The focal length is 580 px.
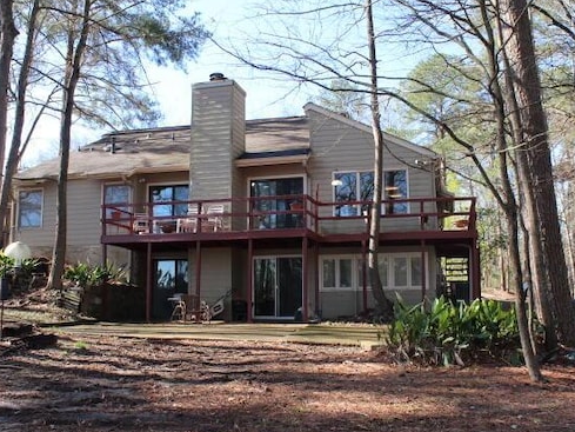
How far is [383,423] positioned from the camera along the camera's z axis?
4.64m

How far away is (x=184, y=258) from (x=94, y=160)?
5069 mm

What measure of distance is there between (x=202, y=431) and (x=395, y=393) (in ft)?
7.04

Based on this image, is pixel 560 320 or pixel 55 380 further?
pixel 560 320

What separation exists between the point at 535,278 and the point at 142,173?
1348cm

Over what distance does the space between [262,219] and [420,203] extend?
14.6ft

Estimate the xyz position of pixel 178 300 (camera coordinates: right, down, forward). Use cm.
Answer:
(-293, 227, 1560)

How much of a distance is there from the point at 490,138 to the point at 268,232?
238 inches

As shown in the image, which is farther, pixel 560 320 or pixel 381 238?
pixel 381 238

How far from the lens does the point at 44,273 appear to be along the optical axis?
56.0 ft

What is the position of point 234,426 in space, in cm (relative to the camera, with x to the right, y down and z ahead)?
(-41, 165, 455)

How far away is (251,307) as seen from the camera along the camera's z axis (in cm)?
1473

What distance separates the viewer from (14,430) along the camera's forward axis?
14.4ft

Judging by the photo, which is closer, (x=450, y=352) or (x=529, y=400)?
(x=529, y=400)

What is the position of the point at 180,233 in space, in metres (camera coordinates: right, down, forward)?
(-2.85, 0.47, 15.53)

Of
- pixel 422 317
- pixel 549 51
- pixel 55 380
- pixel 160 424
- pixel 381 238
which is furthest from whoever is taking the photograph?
pixel 381 238

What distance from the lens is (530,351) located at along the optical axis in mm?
6146

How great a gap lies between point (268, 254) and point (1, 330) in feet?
30.0

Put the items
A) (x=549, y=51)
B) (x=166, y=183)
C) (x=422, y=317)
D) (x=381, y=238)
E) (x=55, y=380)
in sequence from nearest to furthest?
(x=55, y=380) < (x=422, y=317) < (x=549, y=51) < (x=381, y=238) < (x=166, y=183)

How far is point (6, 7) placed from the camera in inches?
376

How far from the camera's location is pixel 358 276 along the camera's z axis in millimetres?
16513

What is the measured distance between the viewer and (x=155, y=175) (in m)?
18.4

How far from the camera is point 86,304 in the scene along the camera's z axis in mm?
14753
